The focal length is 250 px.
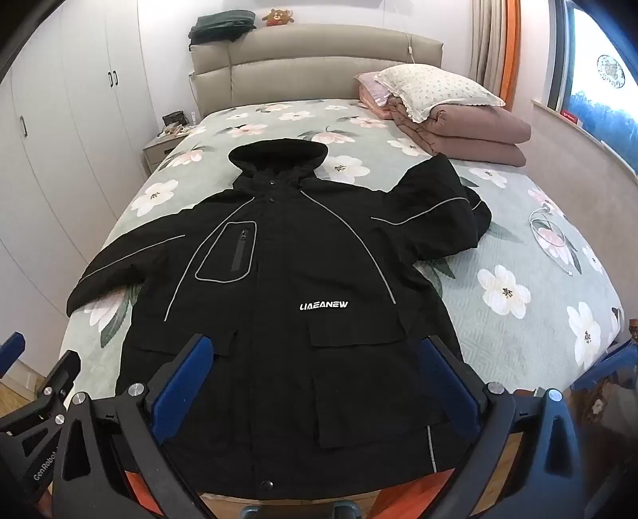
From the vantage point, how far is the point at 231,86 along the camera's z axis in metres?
1.347

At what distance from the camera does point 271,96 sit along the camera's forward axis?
1431mm

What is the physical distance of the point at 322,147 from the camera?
0.662 metres

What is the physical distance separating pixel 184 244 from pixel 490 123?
1.199 meters

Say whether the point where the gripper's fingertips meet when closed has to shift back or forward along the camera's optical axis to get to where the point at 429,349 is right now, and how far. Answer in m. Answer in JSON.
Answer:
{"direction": "back", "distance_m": 0.030}

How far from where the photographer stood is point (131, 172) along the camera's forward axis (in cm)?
140.4

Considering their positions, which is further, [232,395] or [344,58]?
[344,58]

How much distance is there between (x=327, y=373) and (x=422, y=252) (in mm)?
272

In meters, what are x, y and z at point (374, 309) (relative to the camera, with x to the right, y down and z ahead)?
(0.091, 0.065, 0.376)

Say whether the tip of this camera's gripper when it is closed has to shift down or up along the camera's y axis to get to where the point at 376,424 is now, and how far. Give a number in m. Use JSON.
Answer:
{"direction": "down", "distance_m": 0.166}

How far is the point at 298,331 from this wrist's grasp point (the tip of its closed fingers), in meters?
0.234

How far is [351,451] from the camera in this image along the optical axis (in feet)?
0.813

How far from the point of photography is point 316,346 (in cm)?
33.7

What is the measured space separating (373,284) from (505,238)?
442 mm

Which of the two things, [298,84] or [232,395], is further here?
[298,84]

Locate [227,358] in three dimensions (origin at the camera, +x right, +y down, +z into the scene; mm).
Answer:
(-130, 134, 330)

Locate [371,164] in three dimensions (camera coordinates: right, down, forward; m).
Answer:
(0.185, -0.344, 0.764)

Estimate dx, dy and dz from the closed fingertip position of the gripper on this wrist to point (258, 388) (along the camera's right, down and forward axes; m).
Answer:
(-0.080, 0.127, 0.173)

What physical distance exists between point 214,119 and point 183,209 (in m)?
1.107

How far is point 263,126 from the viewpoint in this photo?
107.6 cm

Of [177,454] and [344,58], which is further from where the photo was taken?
[344,58]

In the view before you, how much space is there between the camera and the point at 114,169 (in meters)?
1.215

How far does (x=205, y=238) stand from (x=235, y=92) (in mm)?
1521

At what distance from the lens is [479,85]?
0.708 meters

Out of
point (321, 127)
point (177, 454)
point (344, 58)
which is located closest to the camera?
point (177, 454)

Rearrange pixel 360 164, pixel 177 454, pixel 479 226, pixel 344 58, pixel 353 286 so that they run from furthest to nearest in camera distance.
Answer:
pixel 344 58 > pixel 360 164 > pixel 479 226 > pixel 353 286 > pixel 177 454

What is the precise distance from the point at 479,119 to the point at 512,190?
1.062 feet
